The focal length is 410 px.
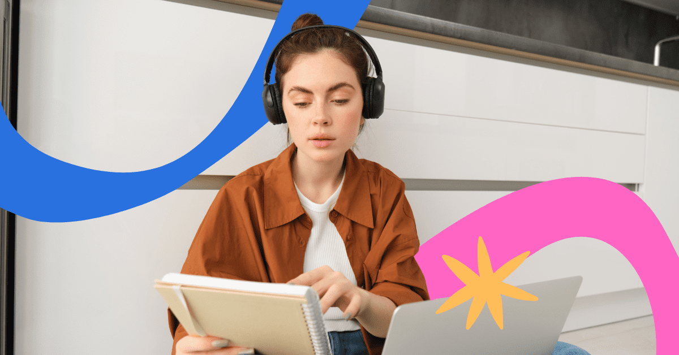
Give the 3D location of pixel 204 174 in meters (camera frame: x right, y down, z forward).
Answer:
(-0.31, -0.01, 0.96)

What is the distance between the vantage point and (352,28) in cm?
105

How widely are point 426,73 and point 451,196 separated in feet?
1.18

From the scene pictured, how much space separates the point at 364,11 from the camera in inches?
40.9

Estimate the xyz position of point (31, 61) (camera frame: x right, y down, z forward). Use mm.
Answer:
(-608, -228, 812)

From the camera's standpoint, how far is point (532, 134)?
132 cm

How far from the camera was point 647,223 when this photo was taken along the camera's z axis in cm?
148

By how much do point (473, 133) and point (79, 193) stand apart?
3.38ft

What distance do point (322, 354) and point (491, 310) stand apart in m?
0.21

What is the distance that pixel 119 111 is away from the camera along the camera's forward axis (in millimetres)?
877

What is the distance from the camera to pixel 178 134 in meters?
0.93

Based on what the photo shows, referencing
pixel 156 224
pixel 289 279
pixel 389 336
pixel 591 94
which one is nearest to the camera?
pixel 389 336

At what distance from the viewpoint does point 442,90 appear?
1.19 metres

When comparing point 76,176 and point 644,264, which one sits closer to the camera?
point 76,176

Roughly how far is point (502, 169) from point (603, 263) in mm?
539

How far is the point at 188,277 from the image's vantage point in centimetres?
46

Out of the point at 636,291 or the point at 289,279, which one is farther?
the point at 636,291

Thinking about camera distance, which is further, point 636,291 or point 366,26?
point 636,291

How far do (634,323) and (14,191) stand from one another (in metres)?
2.01

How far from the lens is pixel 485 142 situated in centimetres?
126

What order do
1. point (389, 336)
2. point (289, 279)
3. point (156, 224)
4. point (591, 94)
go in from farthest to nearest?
point (591, 94) → point (156, 224) → point (289, 279) → point (389, 336)

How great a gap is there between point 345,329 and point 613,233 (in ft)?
3.79

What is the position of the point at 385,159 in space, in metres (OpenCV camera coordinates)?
(0.12, -0.05, 1.13)
